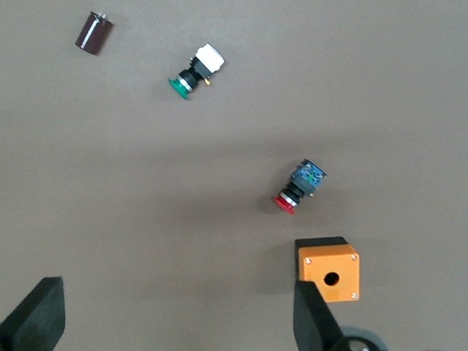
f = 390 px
(1) Sideways distance, fingertips to the orange box at [329, 268] in millimeters?
Solution: right: 184
(2) Gripper vs the dark cylinder at [93, 31] in the camera picture: move up or move down to point straight at it?
Solution: up
(3) Determine whether the red-capped switch at [299, 185] is within 600mm of the end-effector fingertips. (yes/no)
Solution: Yes.
(4) Please find the distance between the green-capped switch at [195, 70] and the gripper's fingertips. Answer in millimeters. Number only.
Solution: 410
(5) How far must you still advance to be level with the dark cylinder at [93, 31] in millimeters? Number only.
Solution: 390
(6) lateral delta fingertips to the dark cylinder at [93, 31]
Answer in millimeters.
Solution: left: 141
(7) How much approach distance remains between the fingertips and the orange box at [329, 268] in millimeters? Number only.
Solution: 364
